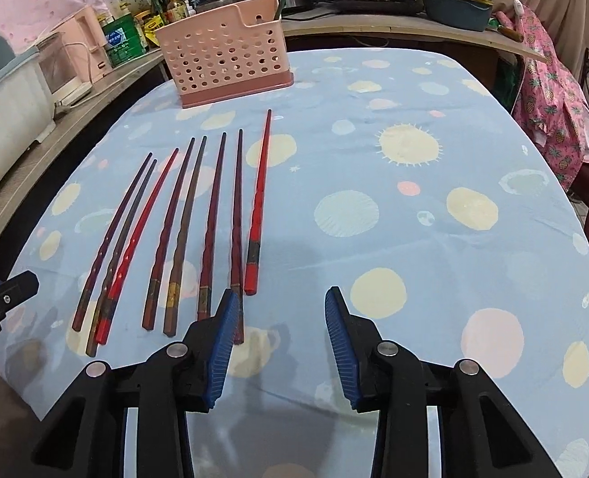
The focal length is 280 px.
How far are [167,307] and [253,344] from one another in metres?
0.07

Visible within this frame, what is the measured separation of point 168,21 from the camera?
2.597ft

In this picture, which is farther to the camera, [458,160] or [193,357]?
[458,160]

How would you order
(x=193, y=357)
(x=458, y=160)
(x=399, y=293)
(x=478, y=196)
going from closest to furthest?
(x=193, y=357) < (x=399, y=293) < (x=478, y=196) < (x=458, y=160)

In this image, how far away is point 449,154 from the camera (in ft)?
0.77

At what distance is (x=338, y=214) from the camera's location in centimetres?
21.2

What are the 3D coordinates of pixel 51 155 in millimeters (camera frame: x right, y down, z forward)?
(-393, -132, 309)

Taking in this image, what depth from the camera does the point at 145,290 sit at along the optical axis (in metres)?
0.20

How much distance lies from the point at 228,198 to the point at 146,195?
0.11 meters

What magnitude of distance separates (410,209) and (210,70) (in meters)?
0.35

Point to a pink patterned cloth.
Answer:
[551,74]

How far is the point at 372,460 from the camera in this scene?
10.9 centimetres

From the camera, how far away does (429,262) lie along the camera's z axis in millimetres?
174

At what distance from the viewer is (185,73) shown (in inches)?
13.90

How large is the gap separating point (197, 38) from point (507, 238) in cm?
43.8

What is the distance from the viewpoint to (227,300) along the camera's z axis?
0.11 metres

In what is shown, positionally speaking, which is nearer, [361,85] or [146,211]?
[146,211]

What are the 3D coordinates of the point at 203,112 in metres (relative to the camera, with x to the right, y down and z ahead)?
(-0.133, -0.188, 0.369)
